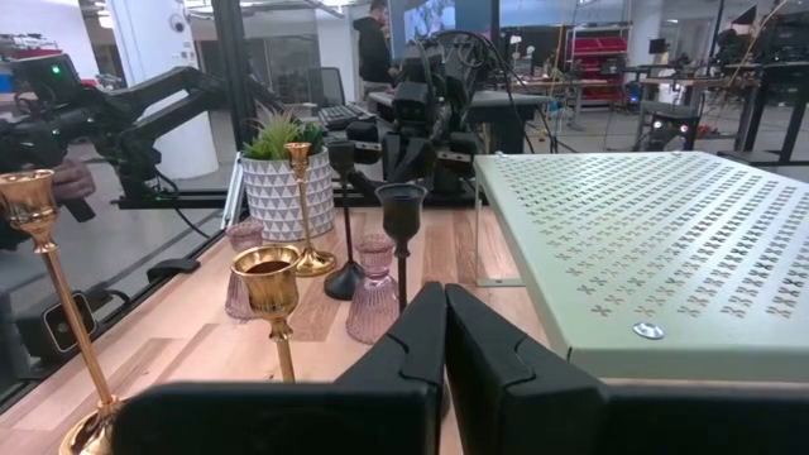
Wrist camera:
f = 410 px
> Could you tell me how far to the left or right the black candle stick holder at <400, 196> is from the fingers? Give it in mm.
left: 14 millimeters
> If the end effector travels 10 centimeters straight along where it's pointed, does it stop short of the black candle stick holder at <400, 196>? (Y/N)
Y
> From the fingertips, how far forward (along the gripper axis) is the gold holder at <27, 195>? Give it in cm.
11.5 centimeters
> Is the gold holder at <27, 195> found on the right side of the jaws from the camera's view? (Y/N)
N
